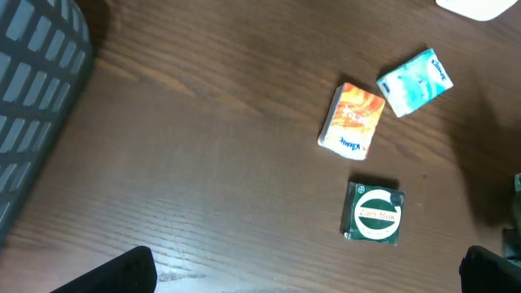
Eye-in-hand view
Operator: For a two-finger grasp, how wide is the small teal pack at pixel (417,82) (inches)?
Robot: 2.1
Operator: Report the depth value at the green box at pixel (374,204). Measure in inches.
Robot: 14.1
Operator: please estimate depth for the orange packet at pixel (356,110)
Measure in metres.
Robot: 0.351
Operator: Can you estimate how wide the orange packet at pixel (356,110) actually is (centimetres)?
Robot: 5.5
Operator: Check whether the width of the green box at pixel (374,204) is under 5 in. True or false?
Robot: true
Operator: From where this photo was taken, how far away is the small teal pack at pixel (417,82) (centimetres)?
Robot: 36.8
